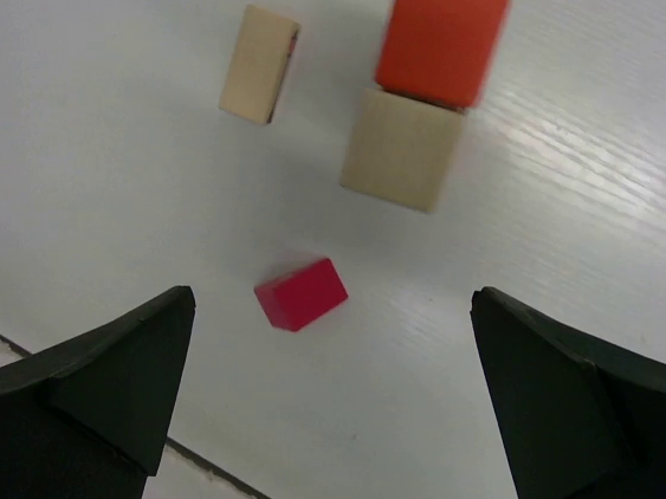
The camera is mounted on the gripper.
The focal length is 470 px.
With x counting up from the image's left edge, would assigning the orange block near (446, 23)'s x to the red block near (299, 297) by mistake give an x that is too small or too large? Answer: Too large.
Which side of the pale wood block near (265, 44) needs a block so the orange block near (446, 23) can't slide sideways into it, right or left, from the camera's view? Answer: Right.
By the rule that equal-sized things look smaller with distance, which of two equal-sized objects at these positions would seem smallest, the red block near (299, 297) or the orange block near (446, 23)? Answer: The red block.
